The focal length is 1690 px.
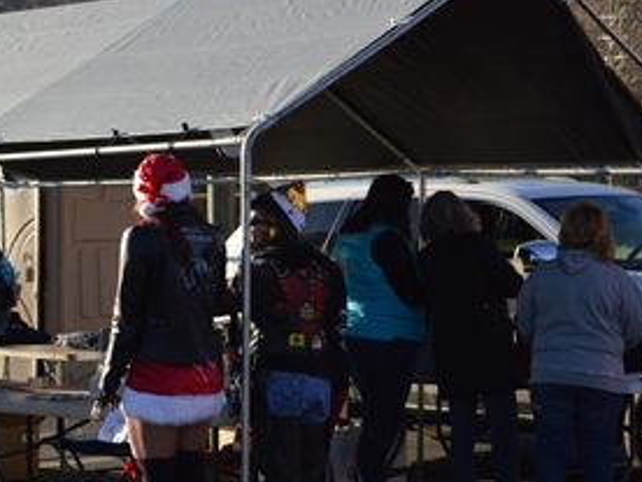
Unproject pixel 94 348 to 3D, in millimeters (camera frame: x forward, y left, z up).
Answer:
(10947, 1477, -698)

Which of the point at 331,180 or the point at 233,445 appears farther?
the point at 331,180

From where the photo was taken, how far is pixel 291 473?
7.93 m

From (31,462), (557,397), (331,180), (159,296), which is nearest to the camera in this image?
(159,296)

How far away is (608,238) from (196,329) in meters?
2.91

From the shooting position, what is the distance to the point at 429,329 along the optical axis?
34.4 feet

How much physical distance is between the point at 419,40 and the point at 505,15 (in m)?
0.68

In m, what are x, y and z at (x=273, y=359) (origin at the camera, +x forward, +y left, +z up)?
(7.90, 0.22, -0.55)

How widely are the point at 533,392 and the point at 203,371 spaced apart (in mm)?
2532

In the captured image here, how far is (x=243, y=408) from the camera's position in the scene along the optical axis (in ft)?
25.0

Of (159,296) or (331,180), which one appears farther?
(331,180)

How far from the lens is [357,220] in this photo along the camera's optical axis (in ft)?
32.5

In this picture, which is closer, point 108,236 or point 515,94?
point 515,94

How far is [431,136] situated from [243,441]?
433cm

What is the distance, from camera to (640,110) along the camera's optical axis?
10.4 m

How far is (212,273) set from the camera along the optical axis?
7.40 metres

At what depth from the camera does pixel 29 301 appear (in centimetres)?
1539

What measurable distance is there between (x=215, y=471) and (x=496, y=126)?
10.5 ft

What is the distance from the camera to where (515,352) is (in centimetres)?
969

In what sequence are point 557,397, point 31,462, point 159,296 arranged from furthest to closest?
point 31,462, point 557,397, point 159,296

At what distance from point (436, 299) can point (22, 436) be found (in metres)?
3.09

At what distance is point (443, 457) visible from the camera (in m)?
12.3

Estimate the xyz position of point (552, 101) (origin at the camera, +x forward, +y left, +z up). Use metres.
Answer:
(10.53, -1.42, 0.86)
